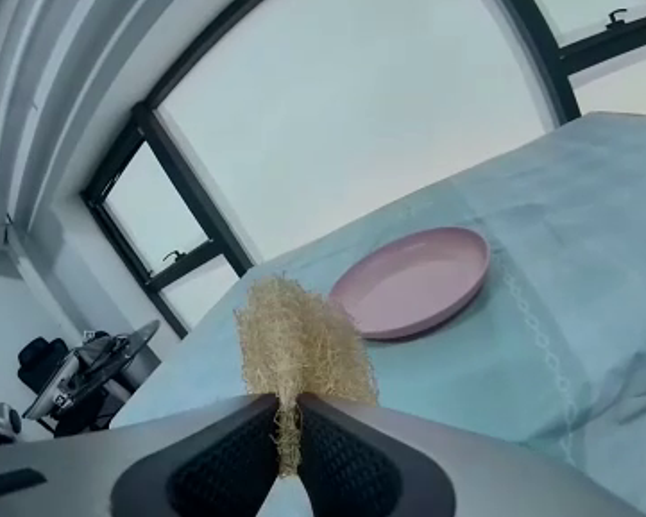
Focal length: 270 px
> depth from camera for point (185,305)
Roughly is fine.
1.79 meters
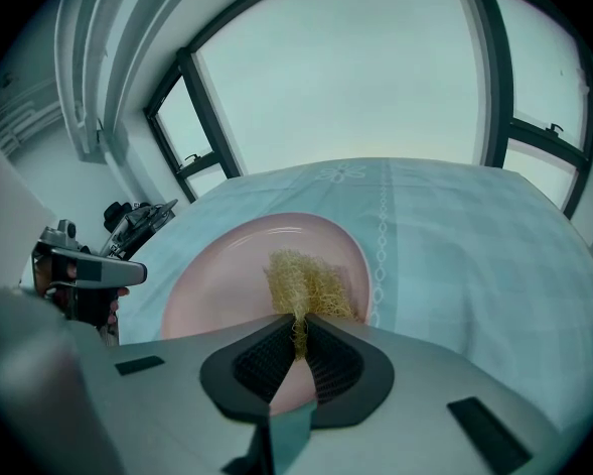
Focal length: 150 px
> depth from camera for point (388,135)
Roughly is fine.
0.59 meters
